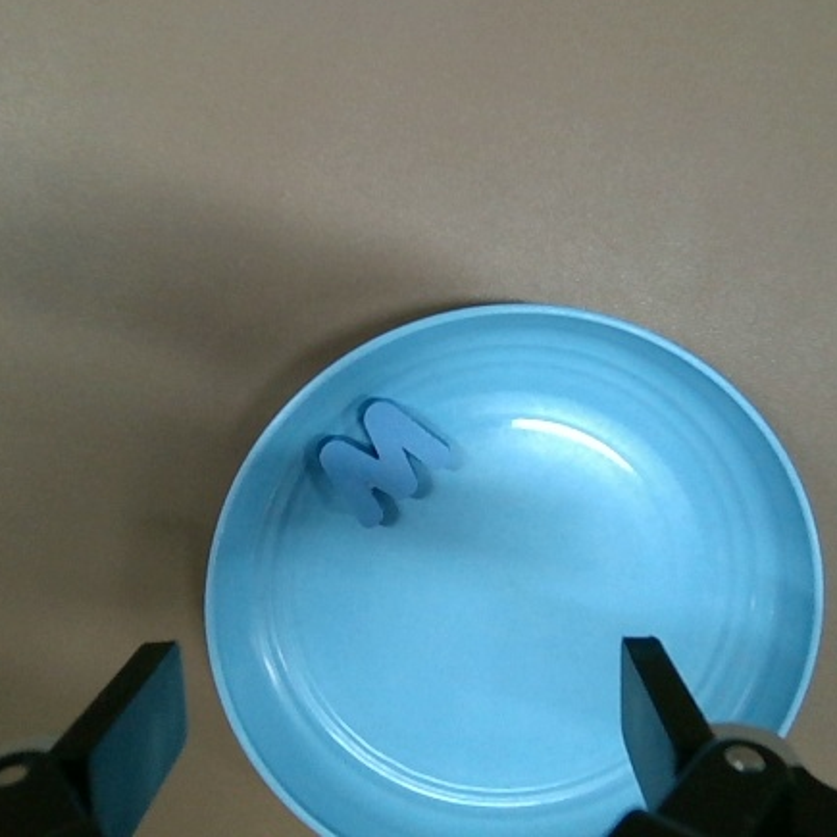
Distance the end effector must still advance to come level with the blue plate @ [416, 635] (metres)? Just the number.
0.089
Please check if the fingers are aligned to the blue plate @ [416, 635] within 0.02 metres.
no
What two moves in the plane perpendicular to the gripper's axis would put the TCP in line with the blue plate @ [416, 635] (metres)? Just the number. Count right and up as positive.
-0.001, -0.040
